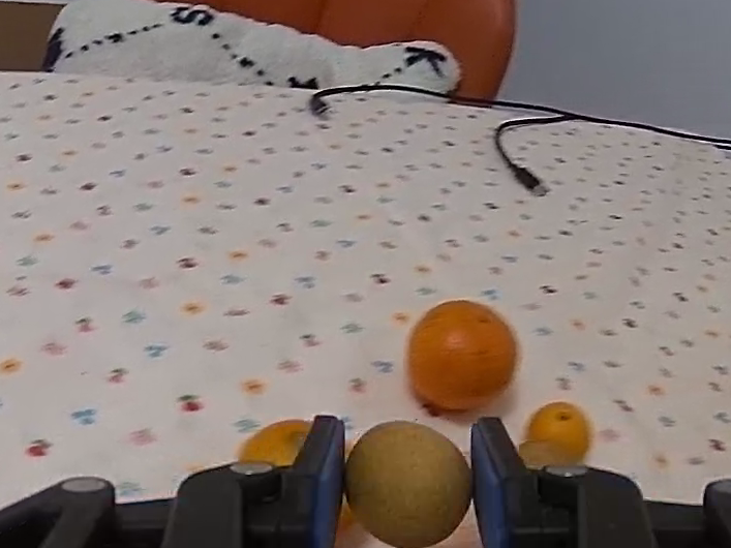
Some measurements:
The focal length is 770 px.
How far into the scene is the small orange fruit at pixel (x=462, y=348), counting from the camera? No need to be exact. 27 centimetres
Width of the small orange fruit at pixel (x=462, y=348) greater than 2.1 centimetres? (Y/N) Y
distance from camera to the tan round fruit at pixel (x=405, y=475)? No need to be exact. 14 centimetres
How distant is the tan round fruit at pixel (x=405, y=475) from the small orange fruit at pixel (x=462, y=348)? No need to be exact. 14 centimetres
